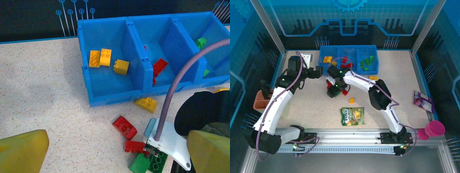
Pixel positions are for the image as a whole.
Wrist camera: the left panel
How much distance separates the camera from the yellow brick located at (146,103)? 39.4 centimetres, roughly.
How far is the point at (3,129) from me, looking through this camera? I'd estimate 34.8 centimetres.
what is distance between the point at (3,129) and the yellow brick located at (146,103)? approx 37.7 centimetres
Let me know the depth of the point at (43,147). Depth: 8.8 centimetres.
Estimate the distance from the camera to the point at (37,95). About 39.9 centimetres.
